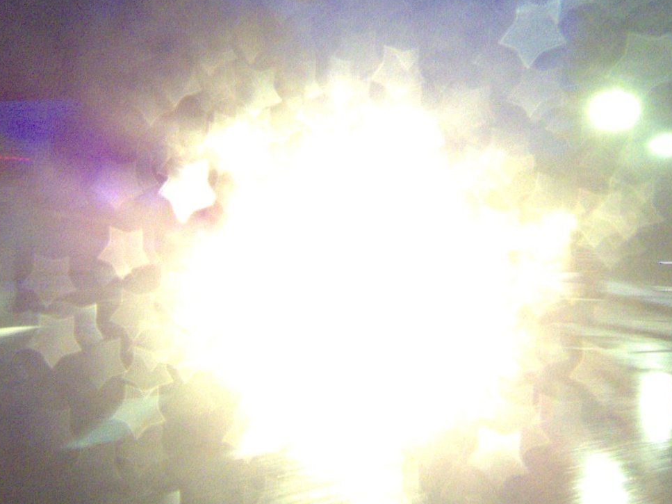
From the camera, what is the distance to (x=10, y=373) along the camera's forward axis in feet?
77.6

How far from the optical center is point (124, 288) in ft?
57.7

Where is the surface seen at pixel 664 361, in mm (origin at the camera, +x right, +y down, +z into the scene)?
(4027, 1318, 9335)

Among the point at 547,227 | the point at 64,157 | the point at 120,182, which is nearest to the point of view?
the point at 64,157

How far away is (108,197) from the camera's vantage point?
31.4 meters

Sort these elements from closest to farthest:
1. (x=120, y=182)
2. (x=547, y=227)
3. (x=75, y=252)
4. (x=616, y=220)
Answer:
(x=75, y=252), (x=120, y=182), (x=616, y=220), (x=547, y=227)

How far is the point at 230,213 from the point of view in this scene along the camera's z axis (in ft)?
201

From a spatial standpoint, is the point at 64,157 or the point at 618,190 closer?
the point at 64,157

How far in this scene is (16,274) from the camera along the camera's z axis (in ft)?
77.9

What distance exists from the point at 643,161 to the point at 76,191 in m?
34.1

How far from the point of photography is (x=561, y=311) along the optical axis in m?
14.8

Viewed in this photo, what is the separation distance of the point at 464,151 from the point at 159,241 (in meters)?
18.4

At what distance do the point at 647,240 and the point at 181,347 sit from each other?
154 feet

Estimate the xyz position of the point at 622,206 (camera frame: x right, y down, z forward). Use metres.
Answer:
(22.75, -3.54, 59.86)

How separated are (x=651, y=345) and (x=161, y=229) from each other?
40303 mm

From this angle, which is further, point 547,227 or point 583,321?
point 547,227

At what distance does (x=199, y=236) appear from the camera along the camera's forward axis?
47.3 m

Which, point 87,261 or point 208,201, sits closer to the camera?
point 87,261

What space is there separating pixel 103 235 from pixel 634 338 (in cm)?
2614

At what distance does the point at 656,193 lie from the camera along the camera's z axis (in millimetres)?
50081

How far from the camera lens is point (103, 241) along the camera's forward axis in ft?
106

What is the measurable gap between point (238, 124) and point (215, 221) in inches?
312

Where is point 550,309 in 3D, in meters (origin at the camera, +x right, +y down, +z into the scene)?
(4.42, 1.15, 15.37)
